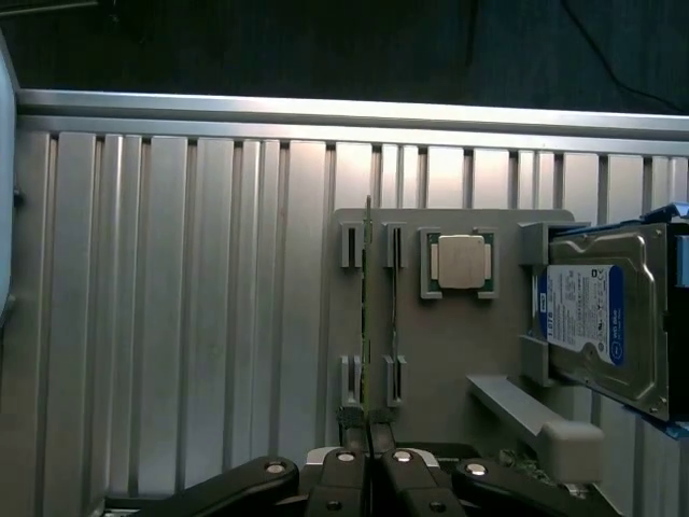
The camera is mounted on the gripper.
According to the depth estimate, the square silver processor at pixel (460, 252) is 34.4 centimetres from the camera.
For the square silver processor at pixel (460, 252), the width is 3.8 centimetres.
